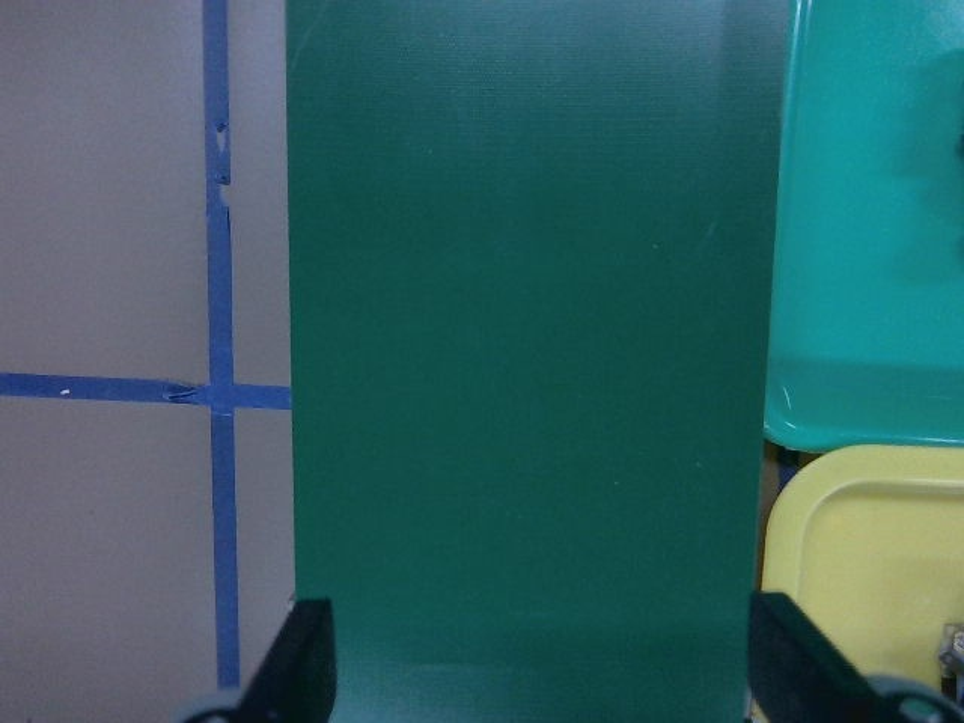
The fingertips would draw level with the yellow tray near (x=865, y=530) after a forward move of 12.9 cm.
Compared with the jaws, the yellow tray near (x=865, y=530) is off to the right.
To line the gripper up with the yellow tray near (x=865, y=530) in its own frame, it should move 14.7 cm right and 2.4 cm down.
